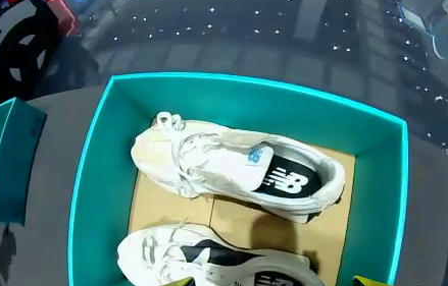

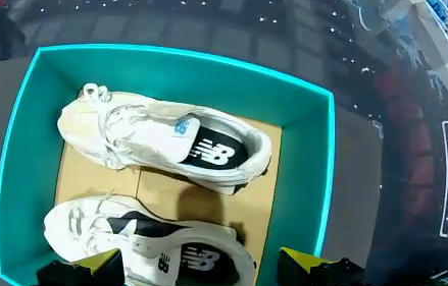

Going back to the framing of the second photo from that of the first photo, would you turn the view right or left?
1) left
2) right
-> 2
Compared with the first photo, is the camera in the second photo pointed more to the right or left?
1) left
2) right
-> 2
